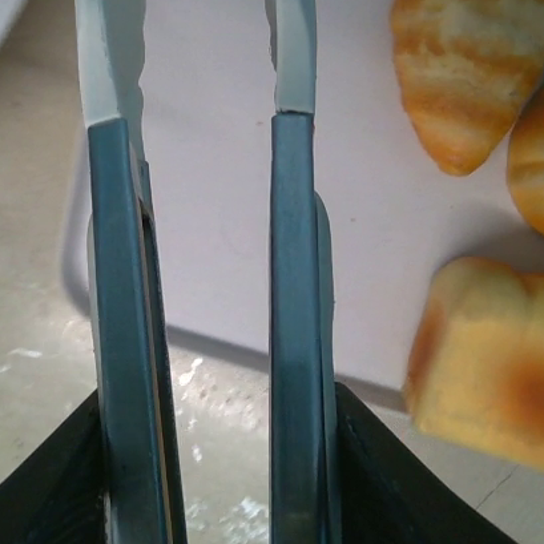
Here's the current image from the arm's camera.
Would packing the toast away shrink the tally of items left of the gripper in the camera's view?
no
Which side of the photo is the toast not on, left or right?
left
